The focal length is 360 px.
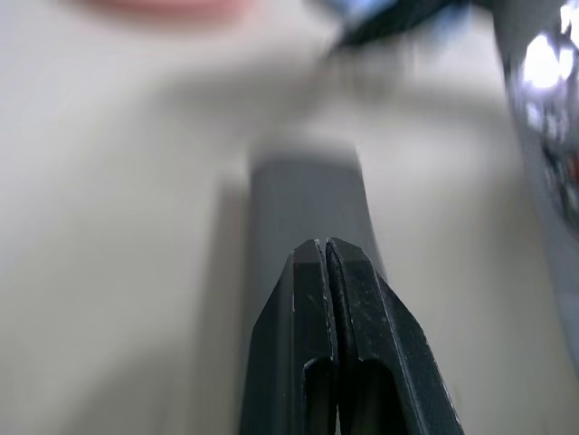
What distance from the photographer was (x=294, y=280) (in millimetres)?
71

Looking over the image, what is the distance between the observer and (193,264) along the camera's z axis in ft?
0.544

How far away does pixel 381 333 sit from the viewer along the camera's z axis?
61 millimetres

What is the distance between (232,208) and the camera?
0.630ft

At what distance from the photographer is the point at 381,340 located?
0.060 metres

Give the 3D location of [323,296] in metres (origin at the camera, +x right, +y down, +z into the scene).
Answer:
(0.006, 0.014, 0.067)

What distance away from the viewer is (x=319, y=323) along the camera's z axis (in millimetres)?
62

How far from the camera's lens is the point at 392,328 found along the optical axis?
0.062 meters

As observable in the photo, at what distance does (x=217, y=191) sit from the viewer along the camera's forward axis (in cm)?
19.8

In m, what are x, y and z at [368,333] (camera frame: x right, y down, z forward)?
(0.013, 0.019, 0.060)

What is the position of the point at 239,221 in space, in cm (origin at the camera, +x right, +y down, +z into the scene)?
(-2.6, 0.1, 18.7)

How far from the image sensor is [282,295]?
6.9 cm
